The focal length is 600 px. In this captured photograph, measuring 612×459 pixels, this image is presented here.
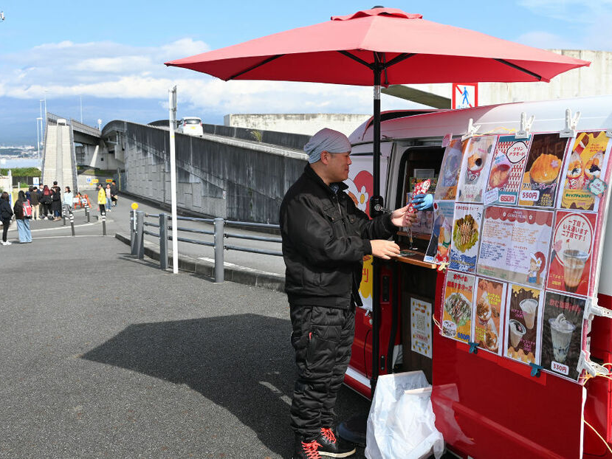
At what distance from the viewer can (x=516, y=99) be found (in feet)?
65.0

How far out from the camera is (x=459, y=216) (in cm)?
343

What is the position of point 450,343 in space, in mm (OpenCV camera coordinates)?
(855, 674, 3548)

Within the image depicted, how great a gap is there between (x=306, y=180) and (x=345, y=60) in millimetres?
1324

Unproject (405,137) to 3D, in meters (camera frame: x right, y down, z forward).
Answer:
(0.69, -0.64, 4.18)

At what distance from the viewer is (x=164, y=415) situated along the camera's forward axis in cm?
461

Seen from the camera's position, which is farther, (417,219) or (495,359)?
(417,219)

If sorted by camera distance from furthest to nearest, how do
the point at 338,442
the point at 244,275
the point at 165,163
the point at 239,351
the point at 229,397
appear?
the point at 165,163 > the point at 244,275 > the point at 239,351 > the point at 229,397 > the point at 338,442

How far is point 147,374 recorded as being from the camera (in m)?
5.56

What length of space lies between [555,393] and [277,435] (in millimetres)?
2066

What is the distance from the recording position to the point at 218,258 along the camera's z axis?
1018cm

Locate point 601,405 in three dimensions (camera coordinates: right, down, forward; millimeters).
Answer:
(1329, 792, 2692)

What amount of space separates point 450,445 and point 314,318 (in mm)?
1123

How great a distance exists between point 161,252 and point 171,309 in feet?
13.0

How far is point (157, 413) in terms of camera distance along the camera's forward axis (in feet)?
15.3

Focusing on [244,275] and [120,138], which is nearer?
[244,275]

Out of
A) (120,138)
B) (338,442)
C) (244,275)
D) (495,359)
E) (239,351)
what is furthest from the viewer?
(120,138)

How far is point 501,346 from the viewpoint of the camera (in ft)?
10.3

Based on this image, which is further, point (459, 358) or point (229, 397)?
point (229, 397)

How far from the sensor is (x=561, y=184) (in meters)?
2.81

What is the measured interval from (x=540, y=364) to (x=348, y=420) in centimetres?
178

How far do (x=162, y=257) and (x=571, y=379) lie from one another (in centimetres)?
1012

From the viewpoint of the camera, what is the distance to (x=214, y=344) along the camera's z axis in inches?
256
